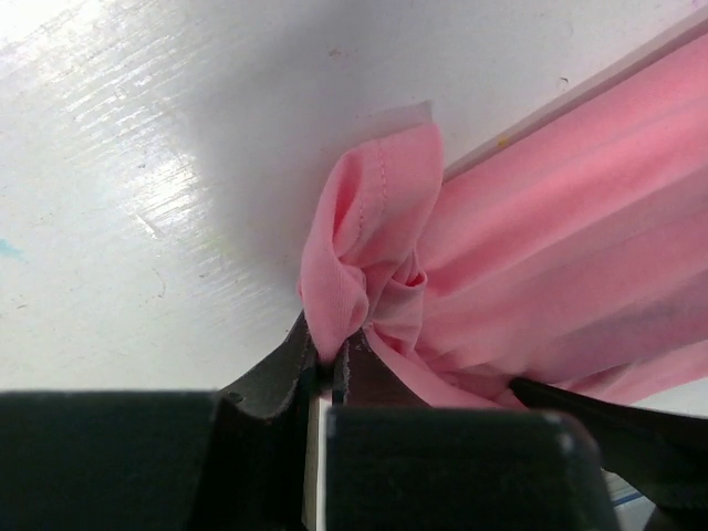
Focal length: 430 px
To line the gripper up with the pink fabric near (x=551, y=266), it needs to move 8 cm to the right.
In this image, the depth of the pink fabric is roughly 16 cm.
